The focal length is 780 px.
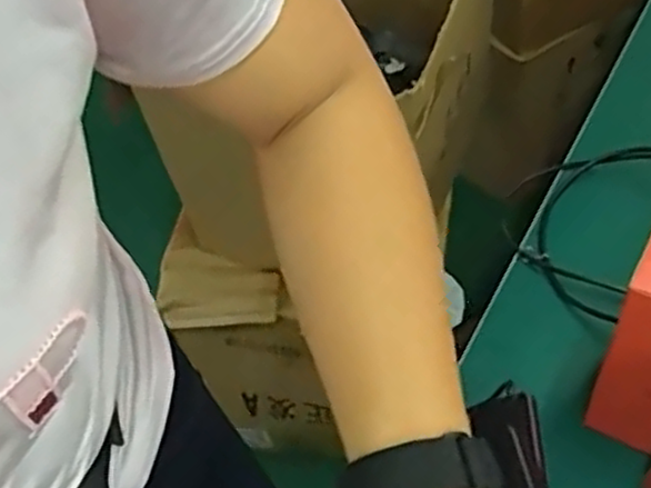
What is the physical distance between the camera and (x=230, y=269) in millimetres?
1231

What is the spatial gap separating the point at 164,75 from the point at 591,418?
438mm

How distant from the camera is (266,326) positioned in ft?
3.916

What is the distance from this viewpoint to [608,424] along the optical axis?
0.583 meters

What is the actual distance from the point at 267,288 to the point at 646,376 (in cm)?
76.7

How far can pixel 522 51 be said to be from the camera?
1379 millimetres

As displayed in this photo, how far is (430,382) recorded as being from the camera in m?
0.328

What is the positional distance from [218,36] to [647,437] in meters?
0.437

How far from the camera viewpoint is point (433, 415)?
0.322 metres

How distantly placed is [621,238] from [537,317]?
0.128 metres

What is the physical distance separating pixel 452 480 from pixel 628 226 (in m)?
0.507

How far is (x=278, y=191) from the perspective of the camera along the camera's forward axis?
382 mm

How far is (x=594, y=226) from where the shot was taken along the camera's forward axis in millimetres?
755

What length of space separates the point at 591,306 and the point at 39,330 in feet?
1.744

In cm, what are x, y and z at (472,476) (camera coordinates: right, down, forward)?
(5.9, 9.3, 31.1)

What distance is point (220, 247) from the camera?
51.54 inches

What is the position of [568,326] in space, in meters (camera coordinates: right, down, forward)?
(0.212, 0.072, 0.673)

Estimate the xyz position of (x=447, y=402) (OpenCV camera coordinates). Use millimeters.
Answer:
(51, 67, 327)

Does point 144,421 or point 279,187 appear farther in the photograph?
point 144,421
